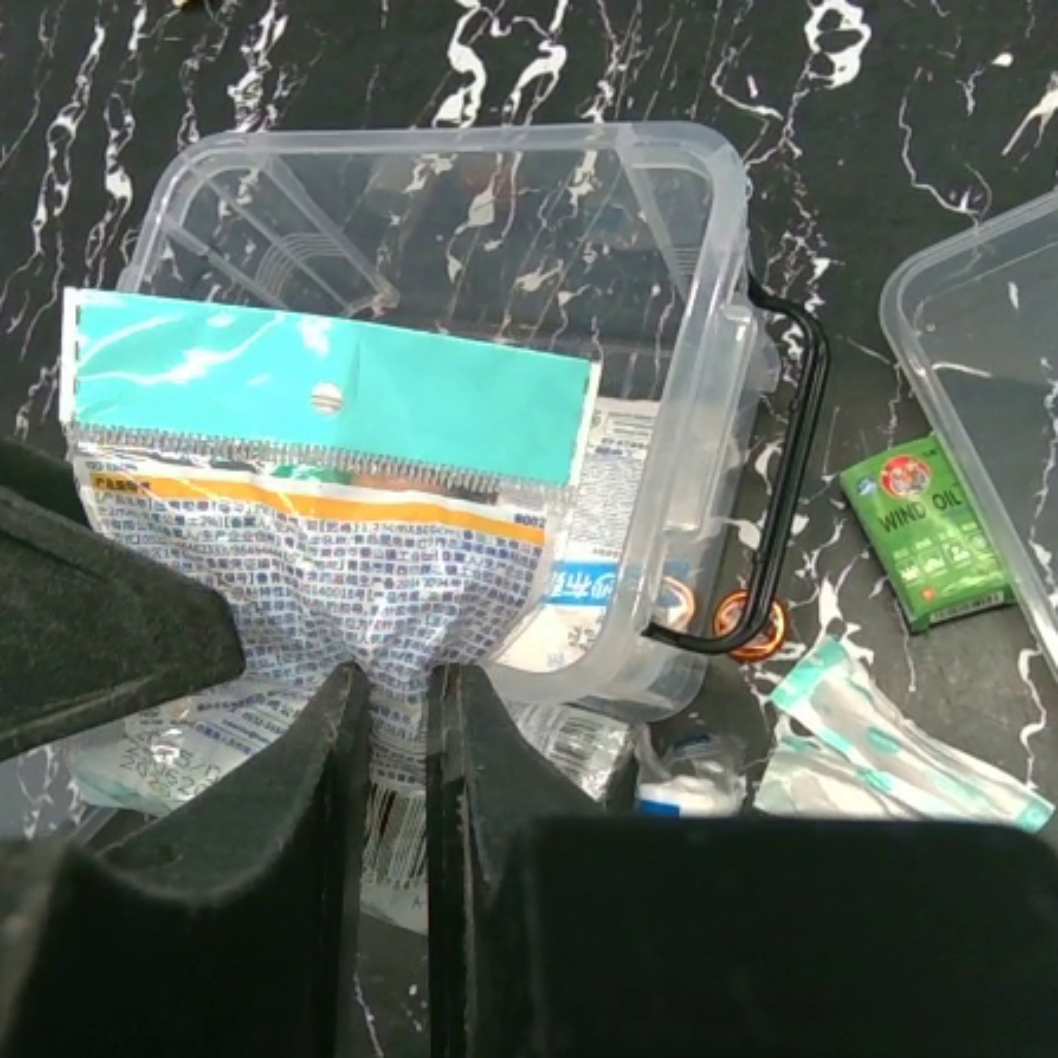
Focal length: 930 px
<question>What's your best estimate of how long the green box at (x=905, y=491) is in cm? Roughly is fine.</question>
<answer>Approx. 6 centimetres</answer>
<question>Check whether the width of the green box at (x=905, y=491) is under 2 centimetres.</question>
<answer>No</answer>
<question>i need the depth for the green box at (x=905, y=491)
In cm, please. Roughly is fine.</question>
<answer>Approx. 30 centimetres</answer>
